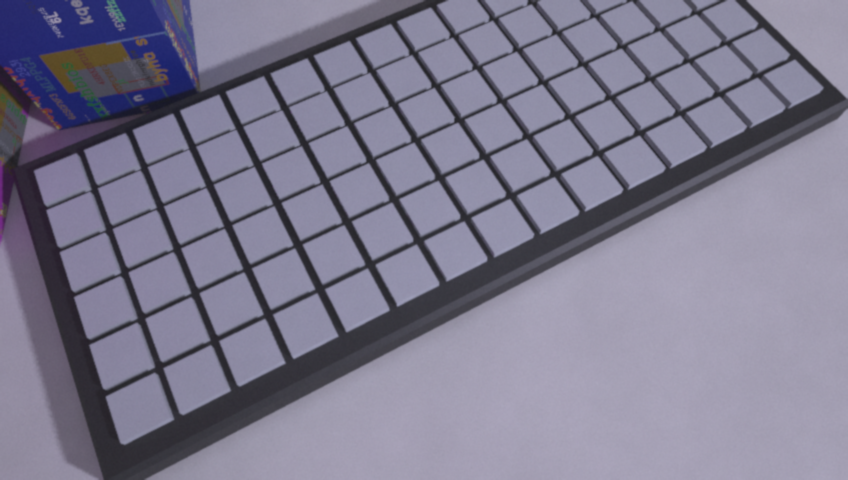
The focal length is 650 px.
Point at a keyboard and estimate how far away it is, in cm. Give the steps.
Location: (382, 195)
Edges: (59, 331), (783, 36)
Span in pixels = sqrt((783 - 59)^2 + (331 - 36)^2) = 782 px
Physical span ≈ 29.8 cm
Distance from the camera = focal length * physical span / span in pixels = 650 * 29.8 / 782 = 24.8 cm
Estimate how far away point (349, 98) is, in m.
0.254
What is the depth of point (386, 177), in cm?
23.8
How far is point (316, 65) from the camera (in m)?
0.265
